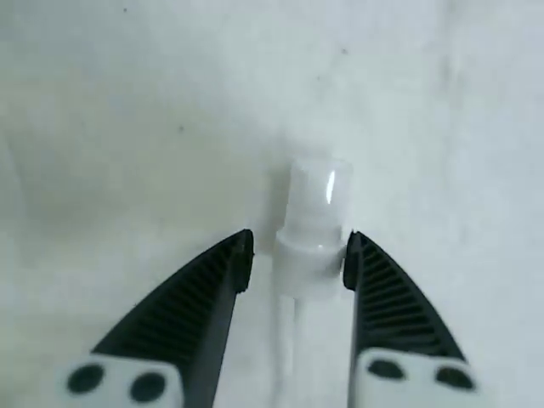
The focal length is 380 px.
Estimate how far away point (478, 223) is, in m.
0.150
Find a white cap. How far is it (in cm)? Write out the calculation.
Pixel: (308, 252)
Opposite edges: (284, 225), (341, 231)
Size in the image = √((341 - 284)² + (231 - 225)²) = 57 px
True size ≈ 1.9 cm
Distance from the camera = focal length · true size / size in the image = 380 · 1.9 / 57 = 12.7 cm
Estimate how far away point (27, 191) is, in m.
0.136
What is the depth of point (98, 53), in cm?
12.4
